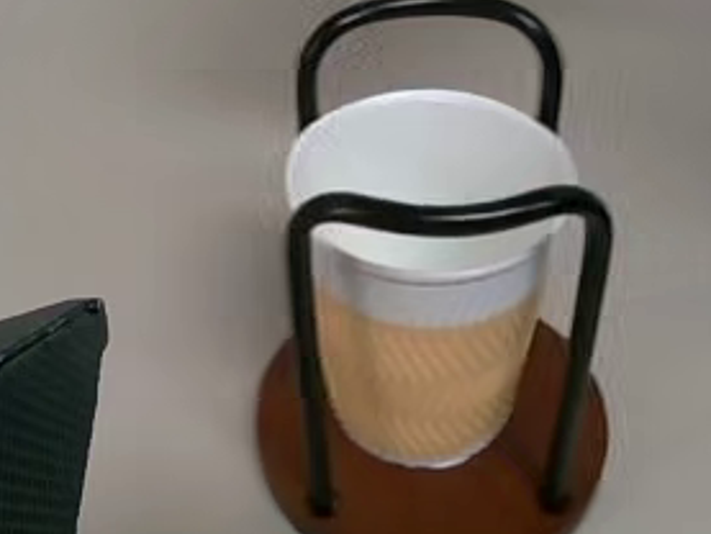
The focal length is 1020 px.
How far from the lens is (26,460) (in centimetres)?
8.1

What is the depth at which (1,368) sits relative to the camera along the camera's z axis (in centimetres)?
7.8

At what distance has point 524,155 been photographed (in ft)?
0.83

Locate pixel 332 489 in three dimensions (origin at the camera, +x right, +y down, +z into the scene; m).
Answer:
(-0.006, 0.058, 0.269)

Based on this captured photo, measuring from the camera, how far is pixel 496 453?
28.5 centimetres

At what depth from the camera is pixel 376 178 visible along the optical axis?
0.865ft

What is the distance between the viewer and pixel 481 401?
10.29 inches

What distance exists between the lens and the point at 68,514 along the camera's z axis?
0.09m

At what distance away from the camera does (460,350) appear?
0.24 meters

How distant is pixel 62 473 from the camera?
0.09m

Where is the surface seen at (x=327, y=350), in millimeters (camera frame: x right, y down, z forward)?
(-7, 21, 257)
